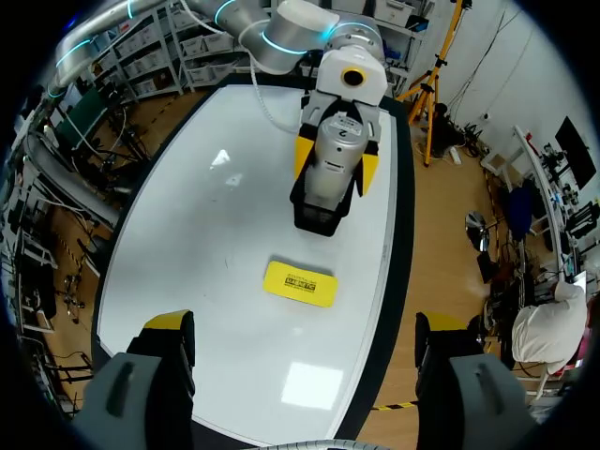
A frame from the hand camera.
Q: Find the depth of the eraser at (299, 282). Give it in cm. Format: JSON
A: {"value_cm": 28.7}
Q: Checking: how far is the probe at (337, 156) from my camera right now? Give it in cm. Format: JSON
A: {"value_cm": 17.2}
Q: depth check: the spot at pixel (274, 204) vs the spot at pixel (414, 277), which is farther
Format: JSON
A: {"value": "spot at pixel (414, 277)"}
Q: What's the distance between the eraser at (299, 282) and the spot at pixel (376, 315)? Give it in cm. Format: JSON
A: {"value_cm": 14.6}
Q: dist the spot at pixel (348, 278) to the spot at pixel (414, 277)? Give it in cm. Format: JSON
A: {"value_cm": 103.8}
